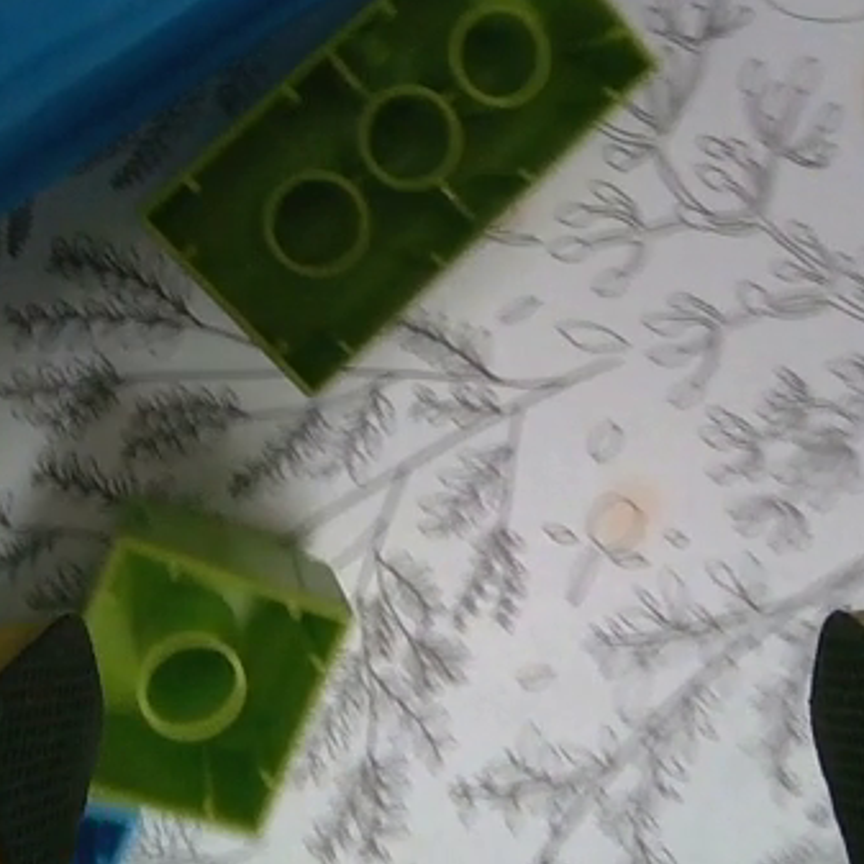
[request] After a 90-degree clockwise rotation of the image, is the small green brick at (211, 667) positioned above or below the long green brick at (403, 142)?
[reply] Above
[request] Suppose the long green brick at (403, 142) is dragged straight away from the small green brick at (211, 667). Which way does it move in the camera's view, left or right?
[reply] Right
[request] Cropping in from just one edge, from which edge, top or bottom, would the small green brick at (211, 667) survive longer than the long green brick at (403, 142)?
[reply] Top
